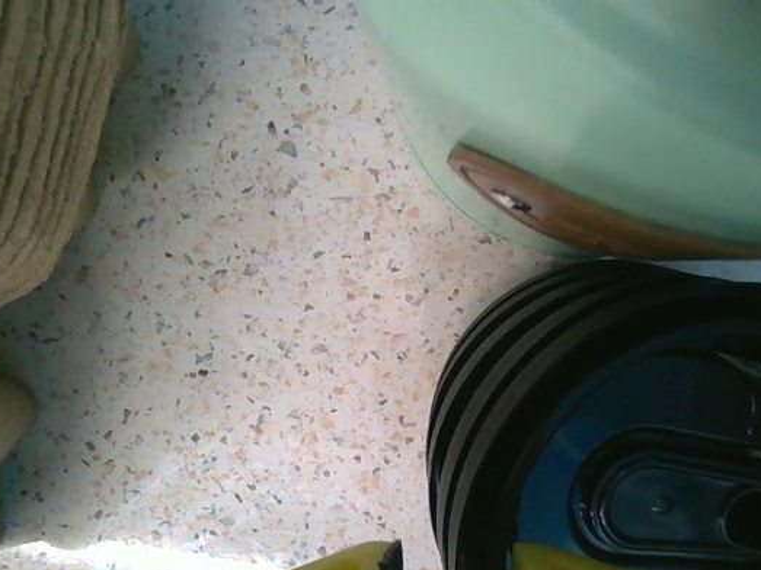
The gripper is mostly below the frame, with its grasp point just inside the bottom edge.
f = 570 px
Compared with the fingertips, the top lid @ (675, 466) sits off to the side by 4 cm to the right.
The z-distance from the camera to the top lid @ (675, 466) is 11 cm.
